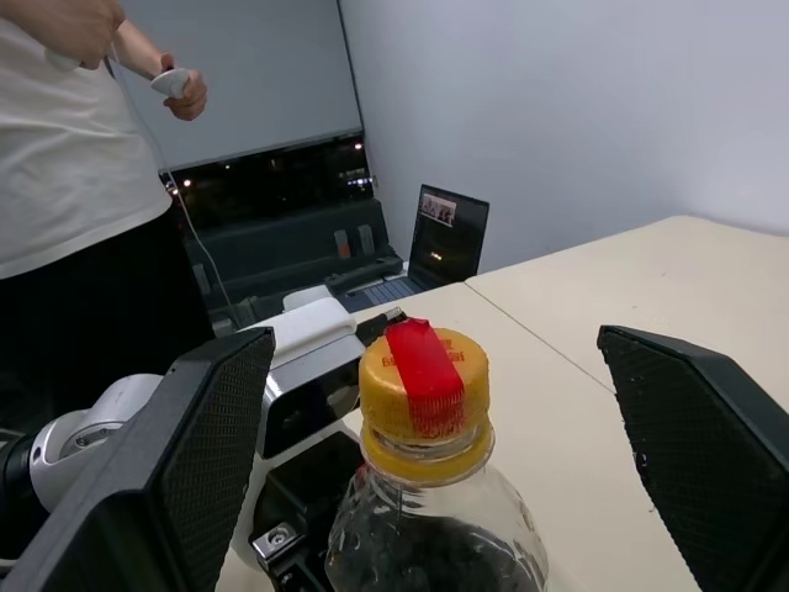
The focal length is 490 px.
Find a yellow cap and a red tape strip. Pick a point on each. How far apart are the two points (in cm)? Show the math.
Yellow cap: pixel (434, 412), depth ≈ 9.0 cm
Red tape strip: pixel (432, 379), depth ≈ 9.2 cm
Offset in the image plane ≈ 0.6 cm
Depth offset = 9.2 - 9.0 = 0.2 cm
Distance = √(offset in the image plane² + depth offset²) = √(0.6² + 0.2²) = 0.6 cm
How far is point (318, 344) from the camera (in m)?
0.157
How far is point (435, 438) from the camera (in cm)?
9.4
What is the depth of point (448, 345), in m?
0.101
